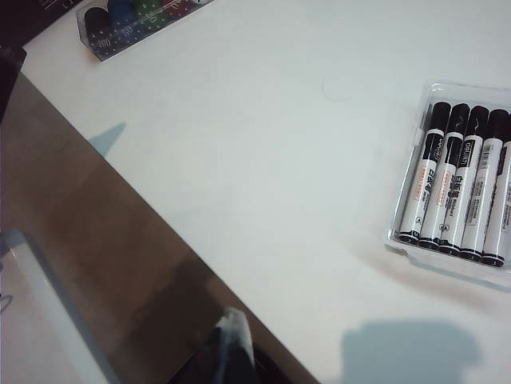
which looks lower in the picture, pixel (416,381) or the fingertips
pixel (416,381)
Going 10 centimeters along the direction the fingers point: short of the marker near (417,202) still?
yes
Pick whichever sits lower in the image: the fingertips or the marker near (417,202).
the fingertips
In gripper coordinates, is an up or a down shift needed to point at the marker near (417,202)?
down
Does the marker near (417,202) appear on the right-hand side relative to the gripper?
yes
